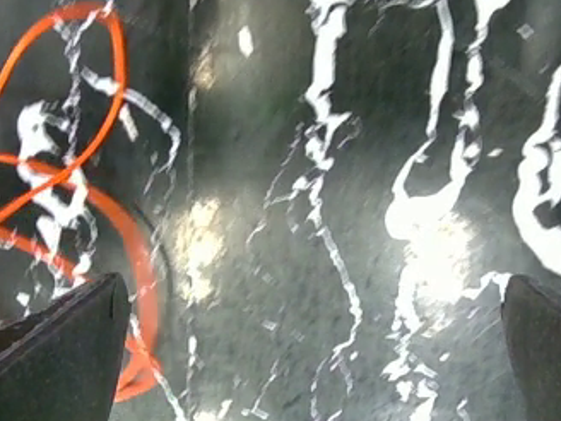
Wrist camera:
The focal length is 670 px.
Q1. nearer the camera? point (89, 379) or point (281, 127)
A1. point (89, 379)

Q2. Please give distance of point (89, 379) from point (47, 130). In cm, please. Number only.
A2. 13.1

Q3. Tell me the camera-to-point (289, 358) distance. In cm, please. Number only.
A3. 24.5

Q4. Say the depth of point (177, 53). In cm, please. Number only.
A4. 21.4

